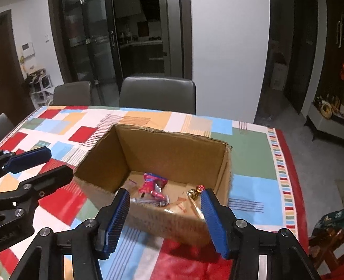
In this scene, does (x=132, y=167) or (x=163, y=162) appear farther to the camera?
(x=132, y=167)

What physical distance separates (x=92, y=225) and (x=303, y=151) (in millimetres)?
2100

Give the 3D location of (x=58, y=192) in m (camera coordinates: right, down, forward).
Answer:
(-0.319, 0.143, 0.359)

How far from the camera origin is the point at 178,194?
355 mm

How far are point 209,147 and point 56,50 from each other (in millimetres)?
2084

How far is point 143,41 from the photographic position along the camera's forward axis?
293.1cm

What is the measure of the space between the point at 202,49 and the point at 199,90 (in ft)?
1.207

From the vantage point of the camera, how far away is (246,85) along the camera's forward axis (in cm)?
119.7

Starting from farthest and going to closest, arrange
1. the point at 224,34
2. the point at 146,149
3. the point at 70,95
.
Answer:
the point at 224,34 → the point at 70,95 → the point at 146,149

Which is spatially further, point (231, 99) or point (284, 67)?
point (284, 67)

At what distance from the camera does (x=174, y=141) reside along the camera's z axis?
0.988ft

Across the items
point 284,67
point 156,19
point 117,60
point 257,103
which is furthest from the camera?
point 156,19

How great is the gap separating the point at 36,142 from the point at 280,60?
3794 mm

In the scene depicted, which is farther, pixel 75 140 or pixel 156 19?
pixel 156 19

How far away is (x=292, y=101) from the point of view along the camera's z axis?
233.1 centimetres

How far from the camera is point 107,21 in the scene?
1.159 metres

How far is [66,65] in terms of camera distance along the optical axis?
5.031 feet

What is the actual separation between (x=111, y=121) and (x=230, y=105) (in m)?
1.083

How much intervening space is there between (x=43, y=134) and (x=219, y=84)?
1.283m

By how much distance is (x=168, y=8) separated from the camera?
110.0cm

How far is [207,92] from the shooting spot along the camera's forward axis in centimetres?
134.1

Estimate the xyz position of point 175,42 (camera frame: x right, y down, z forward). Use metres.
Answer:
(0.034, -0.876, 1.275)

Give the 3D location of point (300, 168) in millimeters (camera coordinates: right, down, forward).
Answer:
(1317, 265, 1265)
